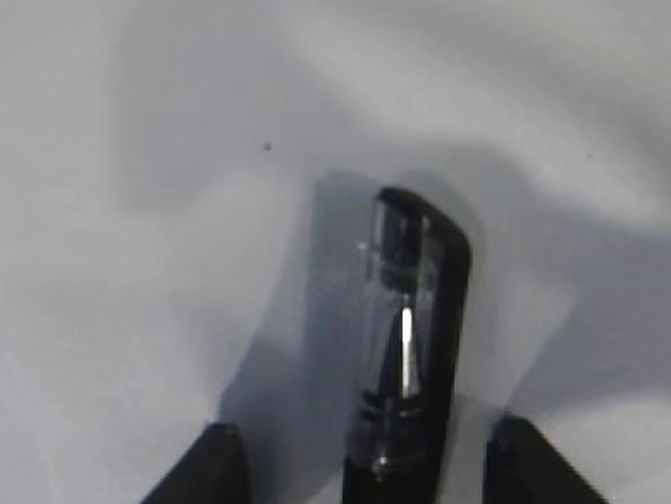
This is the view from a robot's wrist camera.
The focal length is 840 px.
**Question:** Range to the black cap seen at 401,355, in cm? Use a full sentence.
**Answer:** Relative to the camera, the black cap seen at 401,355 sits at a depth of 10.8 centimeters.

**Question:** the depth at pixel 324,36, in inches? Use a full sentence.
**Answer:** The range from the camera to pixel 324,36 is 4.1 inches.

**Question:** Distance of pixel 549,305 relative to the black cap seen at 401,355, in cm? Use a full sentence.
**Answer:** The real-world distance between the black cap seen at 401,355 and pixel 549,305 is approximately 2.1 centimeters.

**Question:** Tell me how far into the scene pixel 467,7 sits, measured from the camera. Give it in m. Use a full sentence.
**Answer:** Measured from the camera, pixel 467,7 is 0.101 meters away.

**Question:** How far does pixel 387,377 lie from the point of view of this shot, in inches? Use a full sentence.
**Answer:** Pixel 387,377 lies at roughly 4.3 inches from the camera.

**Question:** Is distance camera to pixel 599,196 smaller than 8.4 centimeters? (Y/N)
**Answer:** N

